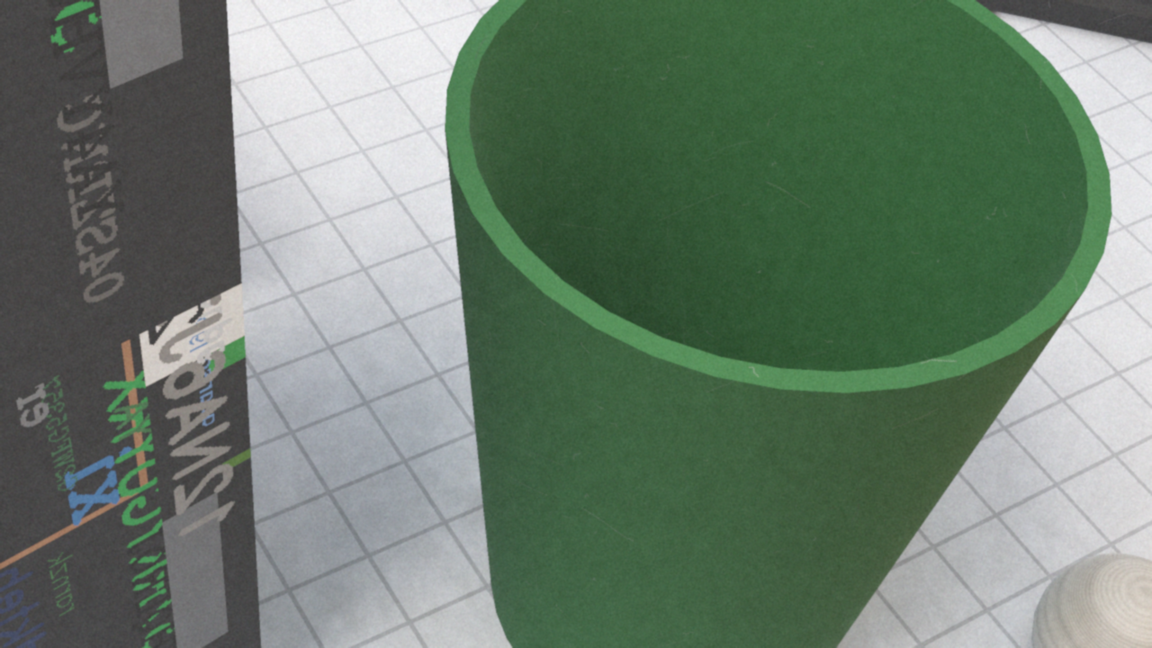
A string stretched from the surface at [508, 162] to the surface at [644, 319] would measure 55mm.
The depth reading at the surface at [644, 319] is 295mm.
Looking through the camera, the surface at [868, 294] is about 278mm away.
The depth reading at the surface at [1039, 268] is 234mm.
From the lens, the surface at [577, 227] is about 274mm away.
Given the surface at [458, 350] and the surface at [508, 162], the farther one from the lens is the surface at [458, 350].
